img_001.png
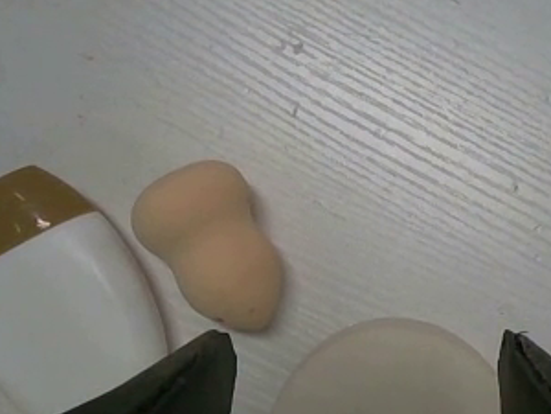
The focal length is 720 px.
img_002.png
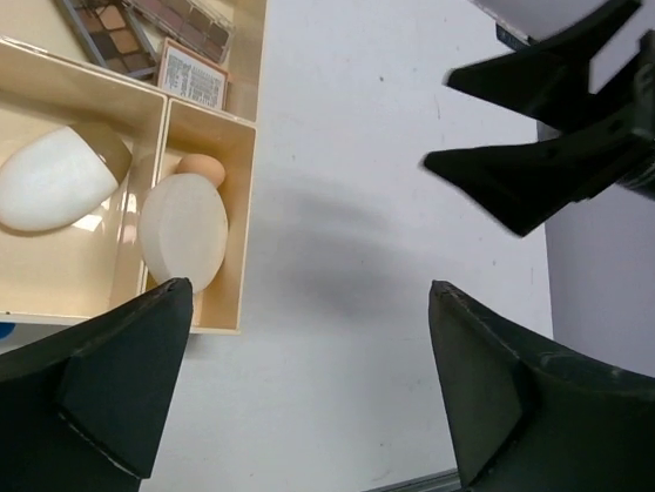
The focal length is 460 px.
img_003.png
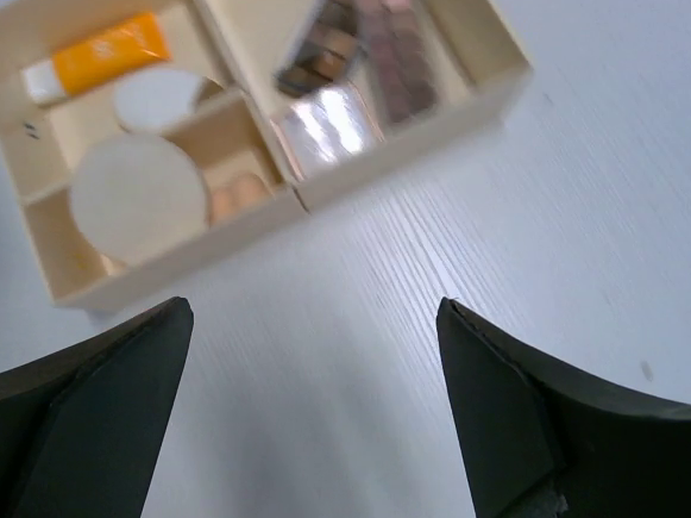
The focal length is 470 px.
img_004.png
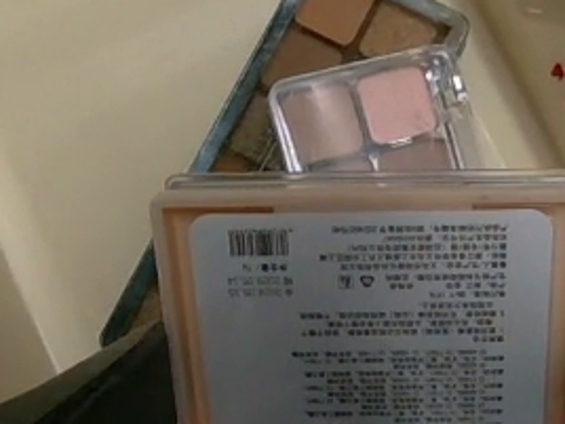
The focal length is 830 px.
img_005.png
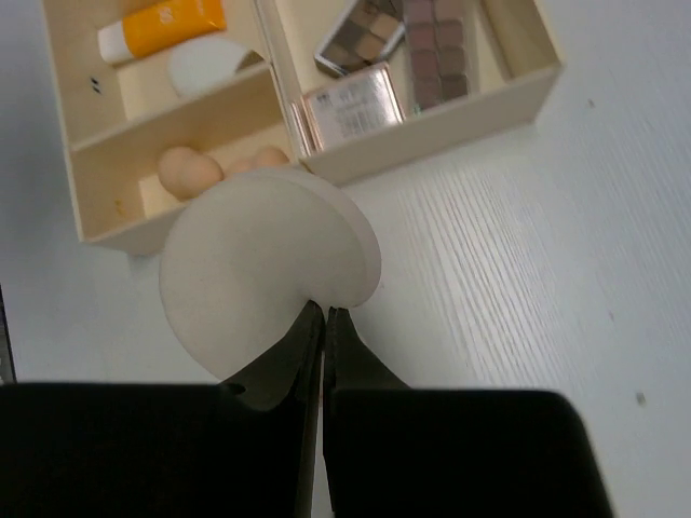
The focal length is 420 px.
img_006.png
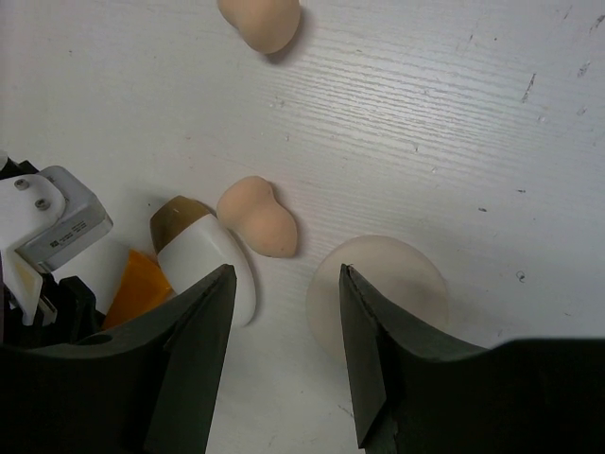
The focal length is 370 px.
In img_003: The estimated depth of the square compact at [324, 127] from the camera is 341 mm.
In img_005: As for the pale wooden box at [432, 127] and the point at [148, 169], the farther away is the point at [148, 169].
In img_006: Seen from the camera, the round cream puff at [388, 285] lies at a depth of 223 mm.
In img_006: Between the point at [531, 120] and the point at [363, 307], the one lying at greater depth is the point at [531, 120].
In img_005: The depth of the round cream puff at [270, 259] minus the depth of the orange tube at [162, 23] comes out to -229 mm.
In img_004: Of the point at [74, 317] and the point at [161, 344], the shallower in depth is the point at [161, 344].
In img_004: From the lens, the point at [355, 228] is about 130 mm away.
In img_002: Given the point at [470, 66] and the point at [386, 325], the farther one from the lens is the point at [386, 325].
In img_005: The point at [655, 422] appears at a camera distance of 273 mm.
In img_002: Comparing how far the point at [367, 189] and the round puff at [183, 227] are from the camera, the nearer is the round puff at [183, 227].
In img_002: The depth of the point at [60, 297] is 333 mm.
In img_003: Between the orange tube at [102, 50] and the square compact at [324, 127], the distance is 198 mm.
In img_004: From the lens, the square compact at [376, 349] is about 135 mm away.
